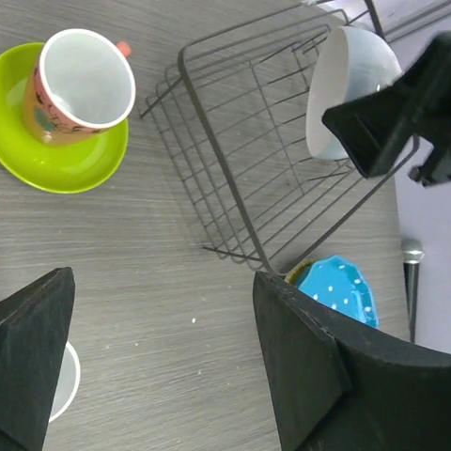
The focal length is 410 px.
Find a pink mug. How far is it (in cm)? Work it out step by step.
Location: (82, 84)
Edges: (26, 87), (134, 87)
Size in the image = 134 − 26 = 108 px
True size ≈ 8.8 cm
Distance = focal length × true size / size in the image = 410 × 8.8 / 108 = 33.4 cm
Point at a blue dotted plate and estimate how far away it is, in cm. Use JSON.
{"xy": [334, 284], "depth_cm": 59.4}
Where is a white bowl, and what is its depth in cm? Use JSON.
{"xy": [358, 68], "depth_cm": 32.0}
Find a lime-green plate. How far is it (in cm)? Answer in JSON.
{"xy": [65, 169], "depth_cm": 41.0}
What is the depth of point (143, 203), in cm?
46.5
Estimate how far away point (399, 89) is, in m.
0.26
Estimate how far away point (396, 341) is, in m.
0.08
